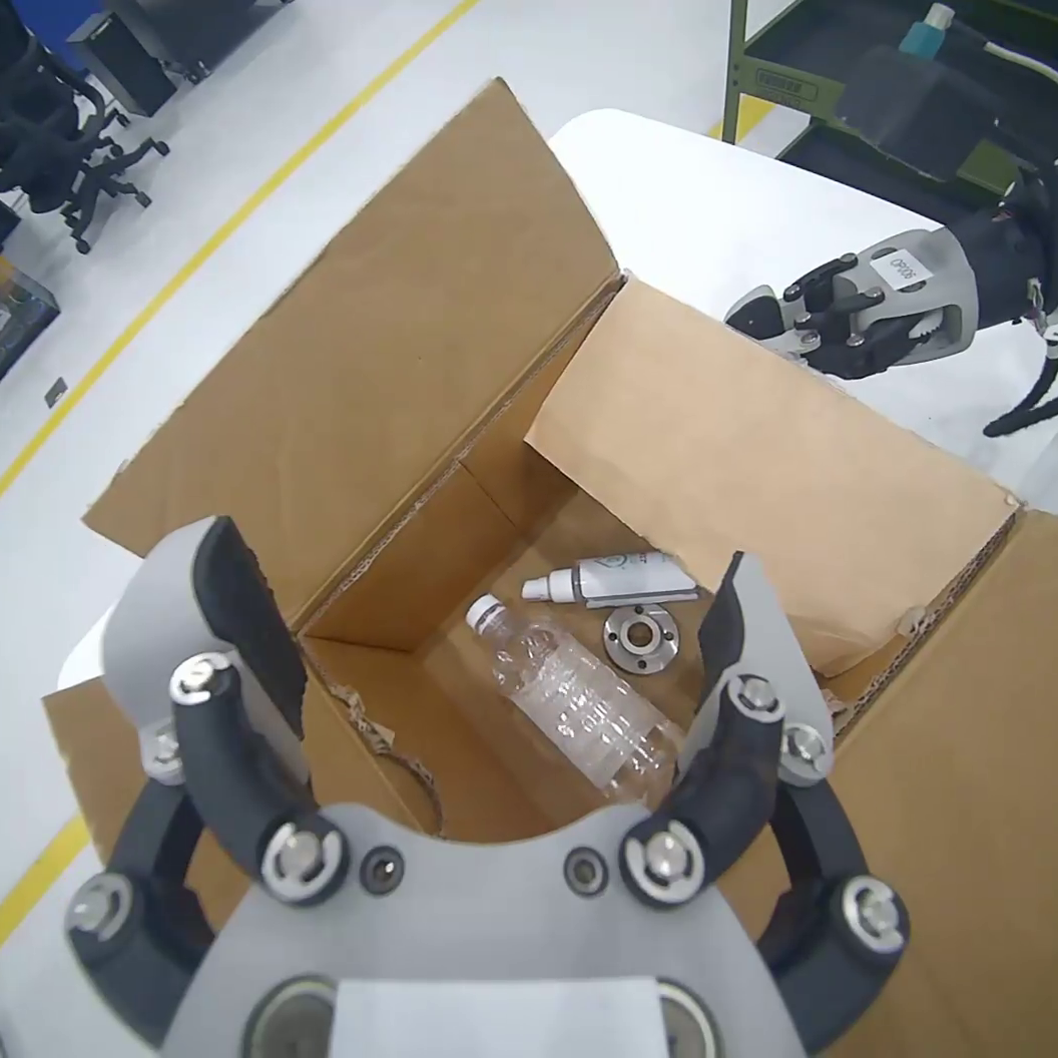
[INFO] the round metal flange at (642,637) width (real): 0.053 m
